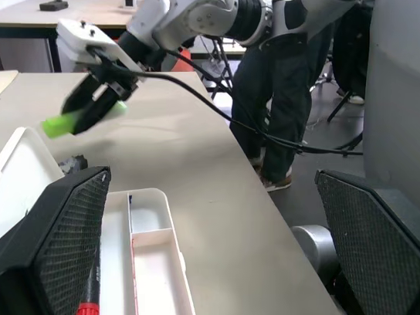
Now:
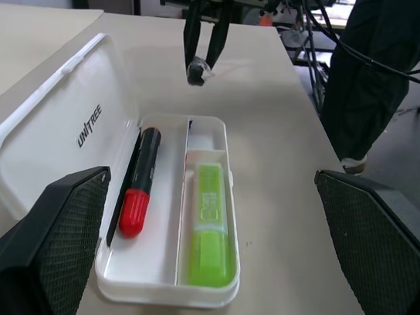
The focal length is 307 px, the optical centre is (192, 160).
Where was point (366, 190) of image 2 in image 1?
on the gripper
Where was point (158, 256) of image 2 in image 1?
out of view
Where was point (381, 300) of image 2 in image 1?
on the gripper
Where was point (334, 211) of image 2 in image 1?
on the gripper
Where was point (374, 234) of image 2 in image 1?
on the gripper
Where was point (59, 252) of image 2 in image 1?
on the gripper
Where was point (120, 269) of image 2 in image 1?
out of view
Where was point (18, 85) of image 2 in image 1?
out of view
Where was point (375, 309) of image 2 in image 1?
on the gripper
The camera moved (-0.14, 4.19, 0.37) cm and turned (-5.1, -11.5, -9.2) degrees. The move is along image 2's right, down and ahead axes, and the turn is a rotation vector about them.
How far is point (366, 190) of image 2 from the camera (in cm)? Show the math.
Match in image 1: it moves with the camera, so can't triangulate
Depth ~ 7.6 cm
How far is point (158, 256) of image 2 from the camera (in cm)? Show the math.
Match in image 1: out of view, so can't triangulate
Depth ~ 18.4 cm
